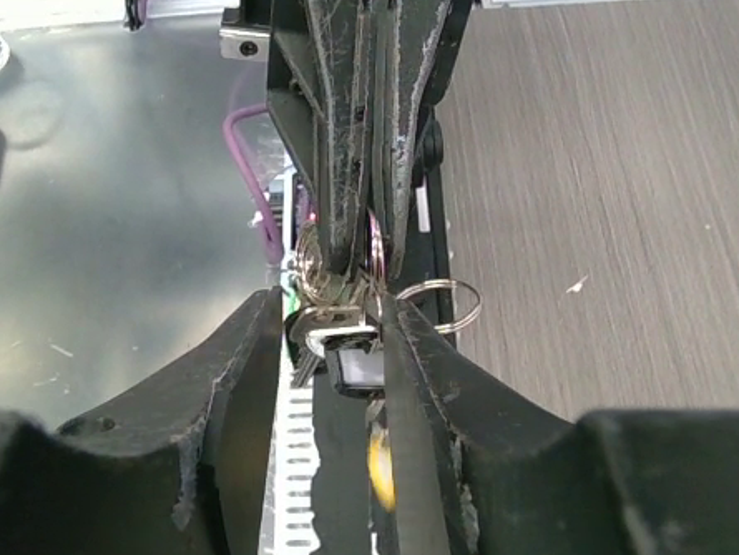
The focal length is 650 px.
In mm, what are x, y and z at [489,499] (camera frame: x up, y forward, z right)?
(-17, 51, 9)

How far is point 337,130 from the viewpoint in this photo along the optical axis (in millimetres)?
157

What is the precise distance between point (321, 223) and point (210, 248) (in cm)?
41.3

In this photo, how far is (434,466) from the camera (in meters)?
0.070

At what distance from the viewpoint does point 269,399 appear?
5.00 inches

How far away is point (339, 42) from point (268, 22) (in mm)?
64

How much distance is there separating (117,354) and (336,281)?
1.340ft

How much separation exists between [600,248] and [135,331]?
0.389m

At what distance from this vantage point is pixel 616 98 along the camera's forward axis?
23.98 inches

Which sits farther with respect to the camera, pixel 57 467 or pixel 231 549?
pixel 231 549

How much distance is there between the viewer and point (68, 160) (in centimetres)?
60.5

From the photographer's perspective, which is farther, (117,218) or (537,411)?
(117,218)

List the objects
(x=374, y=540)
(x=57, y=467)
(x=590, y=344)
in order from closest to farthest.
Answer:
(x=57, y=467) → (x=374, y=540) → (x=590, y=344)

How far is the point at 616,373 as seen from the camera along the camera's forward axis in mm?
502

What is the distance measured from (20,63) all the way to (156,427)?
2.382 feet

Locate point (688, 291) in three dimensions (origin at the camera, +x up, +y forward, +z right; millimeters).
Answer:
(-10, 526, 252)

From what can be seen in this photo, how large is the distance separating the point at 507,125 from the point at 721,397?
0.936ft

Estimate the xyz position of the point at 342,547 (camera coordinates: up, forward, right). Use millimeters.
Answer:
(-184, 456, -19)

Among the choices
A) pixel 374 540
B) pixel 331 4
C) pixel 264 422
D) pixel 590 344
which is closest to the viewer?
pixel 264 422

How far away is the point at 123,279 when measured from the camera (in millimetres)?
548

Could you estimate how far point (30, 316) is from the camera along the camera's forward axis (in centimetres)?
53.7

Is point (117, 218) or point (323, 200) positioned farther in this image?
point (117, 218)

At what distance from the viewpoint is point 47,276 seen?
55.3cm
